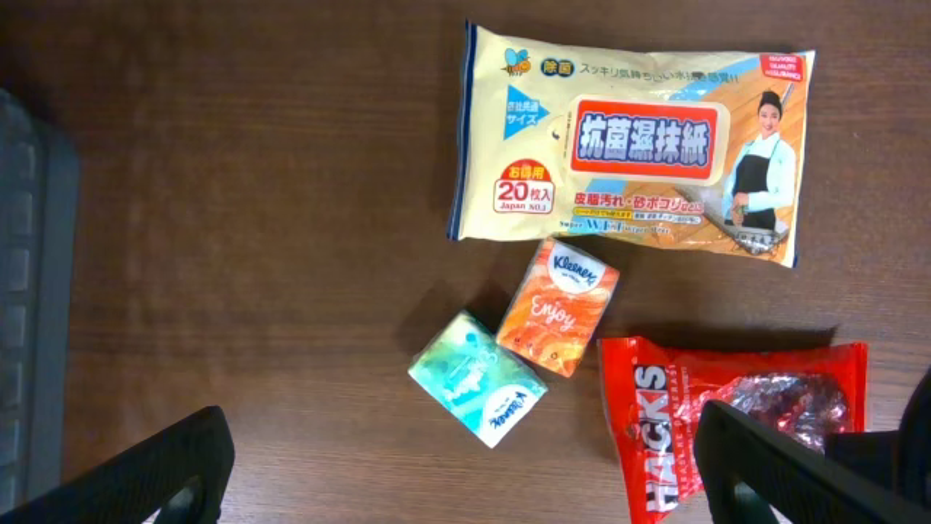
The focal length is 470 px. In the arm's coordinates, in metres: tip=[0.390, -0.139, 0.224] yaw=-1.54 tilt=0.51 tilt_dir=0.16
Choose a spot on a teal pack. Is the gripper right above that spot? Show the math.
Teal pack: at (473, 376)
Spot straight below the gripper: (488, 332)
Error right in the image ~ -0.009 m
Error up in the image ~ -0.028 m
Image right, in the arm's axes = (cos(yaw), sin(yaw)) = (cos(-1.54), sin(-1.54)) = (0.031, -1.000)
Image up, in the arm's axes = (-sin(yaw), cos(yaw)) = (1.000, 0.031)
Move = error right * image right + error up * image up = -0.009 * (0.031, -1.000) + (-0.028) * (1.000, 0.031) = (-0.028, 0.008) m
Target = tip + move = (0.390, -0.139) + (-0.028, 0.008) = (0.362, -0.131) m
Distance to move = sqrt((-0.028)**2 + 0.008**2) = 0.029 m
Lined up (within 0.02 m)? 0.029 >= 0.02, so no
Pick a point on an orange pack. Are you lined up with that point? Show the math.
Orange pack: at (568, 288)
Spot straight below the gripper: (488, 332)
Error right in the image ~ 0.050 m
Error up in the image ~ 0.028 m
Image right, in the arm's axes = (cos(yaw), sin(yaw)) = (cos(-1.54), sin(-1.54)) = (0.031, -1.000)
Image up, in the arm's axes = (-sin(yaw), cos(yaw)) = (1.000, 0.031)
Move = error right * image right + error up * image up = 0.050 * (0.031, -1.000) + 0.028 * (1.000, 0.031) = (0.030, -0.049) m
Target = tip + move = (0.390, -0.139) + (0.030, -0.049) = (0.420, -0.188) m
Distance to move = sqrt(0.030**2 + (-0.049)**2) = 0.057 m
Lined up (within 0.02 m)? 0.057 >= 0.02, so no
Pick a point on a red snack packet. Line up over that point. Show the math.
Red snack packet: at (796, 390)
Spot straight below the gripper: (488, 332)
Error right in the image ~ 0.182 m
Error up in the image ~ -0.031 m
Image right, in the arm's axes = (cos(yaw), sin(yaw)) = (cos(-1.54), sin(-1.54)) = (0.031, -1.000)
Image up, in the arm's axes = (-sin(yaw), cos(yaw)) = (1.000, 0.031)
Move = error right * image right + error up * image up = 0.182 * (0.031, -1.000) + (-0.031) * (1.000, 0.031) = (-0.025, -0.183) m
Target = tip + move = (0.390, -0.139) + (-0.025, -0.183) = (0.365, -0.322) m
Distance to move = sqrt((-0.025)**2 + (-0.183)**2) = 0.185 m
Lined up already (within 0.02 m)? 0.185 >= 0.02, so no
